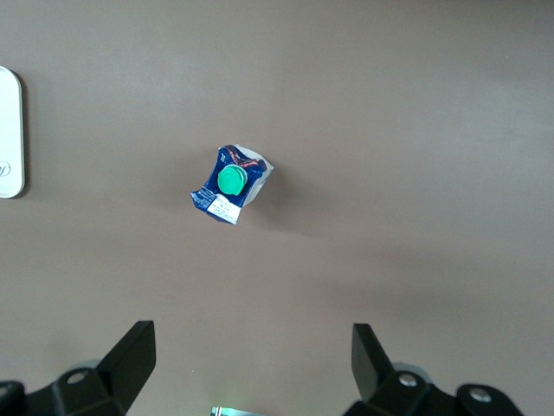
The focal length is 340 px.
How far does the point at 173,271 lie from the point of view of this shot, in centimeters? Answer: 61.8 cm
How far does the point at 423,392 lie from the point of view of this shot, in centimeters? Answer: 9.9 cm
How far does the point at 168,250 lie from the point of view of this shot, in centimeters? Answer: 61.0 cm
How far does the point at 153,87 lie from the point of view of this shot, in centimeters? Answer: 55.4 cm
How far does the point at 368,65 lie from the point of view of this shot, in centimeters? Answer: 53.8 cm
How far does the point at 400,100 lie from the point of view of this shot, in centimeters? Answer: 54.7 cm
